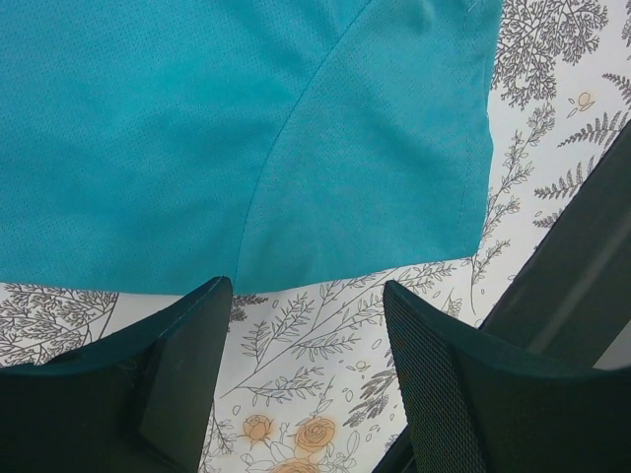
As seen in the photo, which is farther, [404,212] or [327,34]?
[404,212]

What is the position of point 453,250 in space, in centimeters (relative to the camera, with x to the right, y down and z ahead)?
(8.4, 0.6, 22.2)

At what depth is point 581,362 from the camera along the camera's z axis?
0.294m

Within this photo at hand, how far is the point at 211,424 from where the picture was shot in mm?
224

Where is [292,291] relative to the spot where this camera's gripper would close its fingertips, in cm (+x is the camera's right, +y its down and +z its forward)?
(-0.7, 0.9, 5.8)

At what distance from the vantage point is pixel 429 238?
21.6cm

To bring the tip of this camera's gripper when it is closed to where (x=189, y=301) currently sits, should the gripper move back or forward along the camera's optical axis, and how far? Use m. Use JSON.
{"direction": "back", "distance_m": 0.034}

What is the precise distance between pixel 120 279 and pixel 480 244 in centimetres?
19.8

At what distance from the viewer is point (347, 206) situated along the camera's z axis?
0.643 ft

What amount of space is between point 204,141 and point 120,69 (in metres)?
0.041

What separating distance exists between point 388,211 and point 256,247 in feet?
0.234

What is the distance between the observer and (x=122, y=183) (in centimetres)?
16.4

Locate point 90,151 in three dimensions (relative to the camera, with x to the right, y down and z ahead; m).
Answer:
(-0.089, -0.036, 0.157)

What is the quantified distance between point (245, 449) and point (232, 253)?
0.132 metres

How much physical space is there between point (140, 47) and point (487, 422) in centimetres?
16.6

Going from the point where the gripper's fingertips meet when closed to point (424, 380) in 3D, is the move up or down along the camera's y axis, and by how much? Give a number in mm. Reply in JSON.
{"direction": "down", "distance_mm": 17}

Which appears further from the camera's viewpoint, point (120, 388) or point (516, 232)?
point (516, 232)

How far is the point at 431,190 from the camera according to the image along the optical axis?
204 millimetres

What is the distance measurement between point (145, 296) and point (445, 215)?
0.161m

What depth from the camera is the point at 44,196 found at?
15.8 centimetres

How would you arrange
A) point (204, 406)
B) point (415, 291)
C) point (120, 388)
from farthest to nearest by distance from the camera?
point (415, 291)
point (204, 406)
point (120, 388)

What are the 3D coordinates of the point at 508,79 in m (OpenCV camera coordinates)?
(0.105, -0.084, 0.199)

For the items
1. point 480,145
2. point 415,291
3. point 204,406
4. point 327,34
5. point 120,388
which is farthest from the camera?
point 415,291

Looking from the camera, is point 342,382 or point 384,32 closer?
point 384,32

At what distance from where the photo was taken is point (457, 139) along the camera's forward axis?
19.4 centimetres

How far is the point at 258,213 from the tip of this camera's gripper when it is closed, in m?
0.051

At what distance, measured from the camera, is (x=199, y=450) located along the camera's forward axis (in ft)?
0.369
